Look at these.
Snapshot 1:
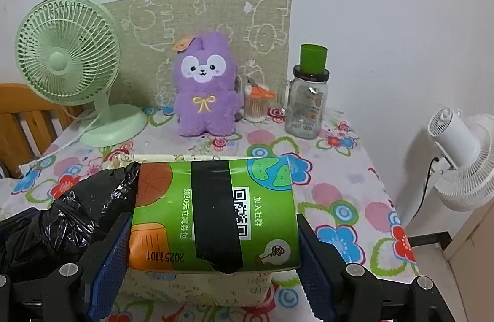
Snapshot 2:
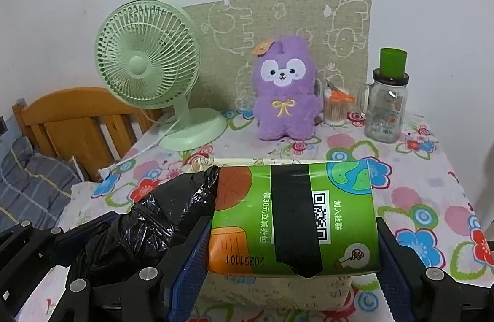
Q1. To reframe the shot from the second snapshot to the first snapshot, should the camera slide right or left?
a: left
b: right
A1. b

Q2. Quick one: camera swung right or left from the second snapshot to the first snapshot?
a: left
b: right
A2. b

